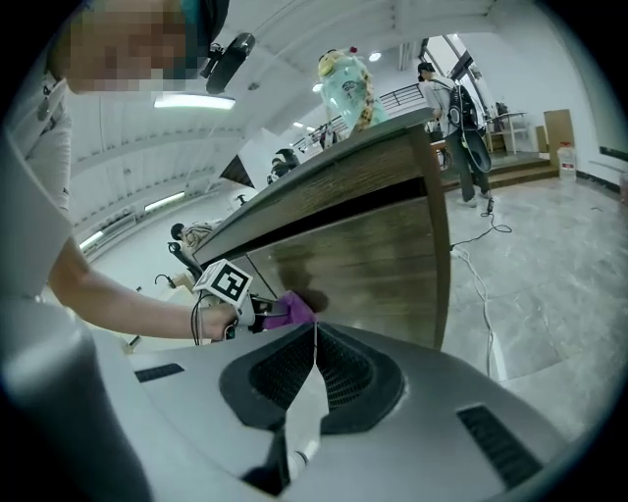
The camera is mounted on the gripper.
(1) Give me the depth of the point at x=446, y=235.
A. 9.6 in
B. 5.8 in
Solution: B.
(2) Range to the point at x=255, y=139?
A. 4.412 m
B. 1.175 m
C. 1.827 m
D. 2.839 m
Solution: D.
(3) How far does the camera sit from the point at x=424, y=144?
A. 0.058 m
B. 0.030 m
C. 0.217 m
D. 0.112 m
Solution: D.
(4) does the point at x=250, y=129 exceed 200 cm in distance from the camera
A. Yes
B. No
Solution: A.
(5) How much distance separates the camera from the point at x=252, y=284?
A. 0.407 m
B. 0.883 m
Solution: A.
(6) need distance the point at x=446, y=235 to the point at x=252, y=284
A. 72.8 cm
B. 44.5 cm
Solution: B.
